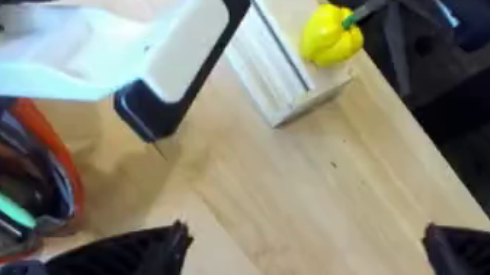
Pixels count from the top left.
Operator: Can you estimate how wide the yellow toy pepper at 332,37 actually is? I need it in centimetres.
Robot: I'd estimate 5.8 cm.
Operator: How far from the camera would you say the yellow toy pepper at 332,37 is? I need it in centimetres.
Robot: It's about 53.6 cm away.
